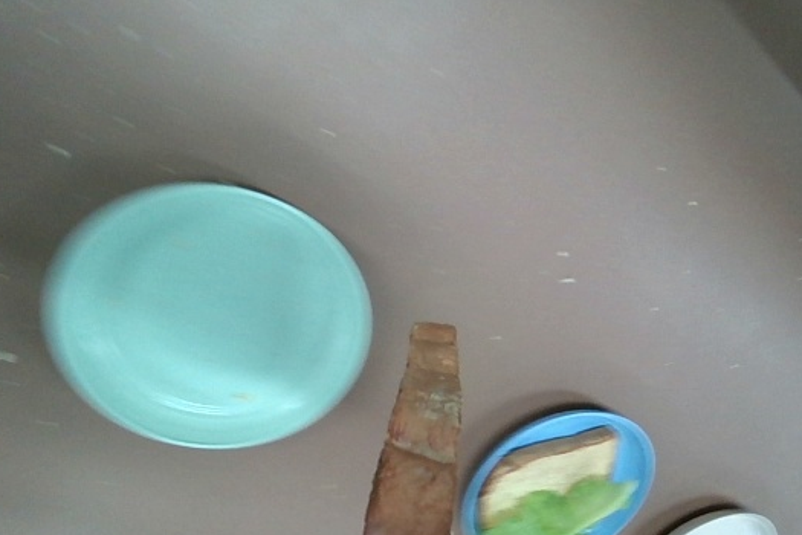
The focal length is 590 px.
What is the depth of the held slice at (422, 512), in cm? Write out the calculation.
Real size ≈ 1.8 cm
Edges: (368, 504), (452, 517)
Apparent size = √((452 - 368)² + (517 - 504)²) = 85 px
Distance = focal length · real size / apparent size = 590 · 1.8 / 85 = 12.5 cm
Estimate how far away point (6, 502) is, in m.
0.450
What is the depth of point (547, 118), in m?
0.432
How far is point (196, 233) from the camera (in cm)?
39.2
